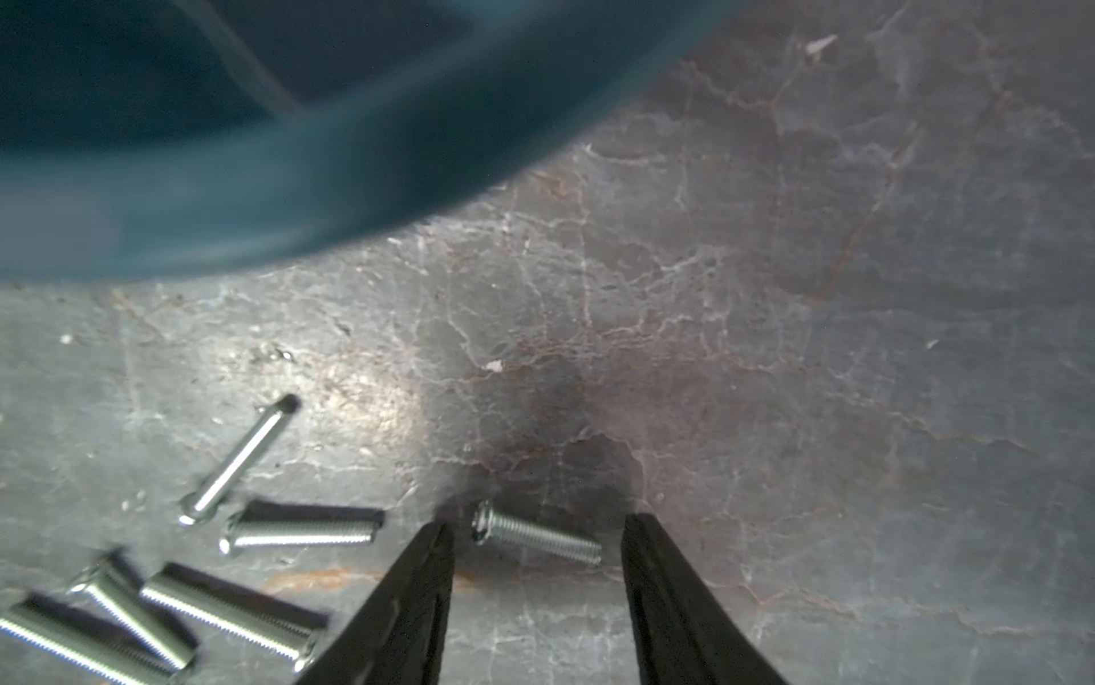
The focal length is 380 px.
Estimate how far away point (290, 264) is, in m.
0.085
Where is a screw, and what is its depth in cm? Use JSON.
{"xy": [492, 524], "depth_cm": 10.1}
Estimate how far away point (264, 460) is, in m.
0.093
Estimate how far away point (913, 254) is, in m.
0.094
